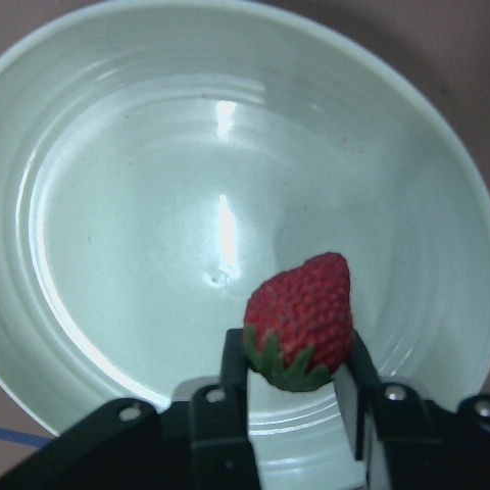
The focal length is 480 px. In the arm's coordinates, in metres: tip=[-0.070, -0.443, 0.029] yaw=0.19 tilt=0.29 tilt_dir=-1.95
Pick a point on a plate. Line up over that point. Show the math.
Plate: at (152, 157)
Spot straight below the gripper: (293, 359)
Gap right in the picture ≈ -0.054 m
Gap up in the picture ≈ 0.059 m
Picture right, in the arm's axes = (cos(yaw), sin(yaw)) = (cos(0.19), sin(0.19)) = (0.982, 0.189)
Picture up, in the arm's axes = (-sin(yaw), cos(yaw)) = (-0.189, 0.982)
Move = gap right × picture right + gap up × picture up = -0.054 × (0.982, 0.189) + 0.059 × (-0.189, 0.982) = (-0.064, 0.048) m
Goal = tip + move = (-0.070, -0.443) + (-0.064, 0.048) = (-0.134, -0.395) m
Distance to move = √((-0.064)² + 0.048²) = 0.080 m
Lined up already (within 0.02 m)? 0.080 ≥ 0.02, so no
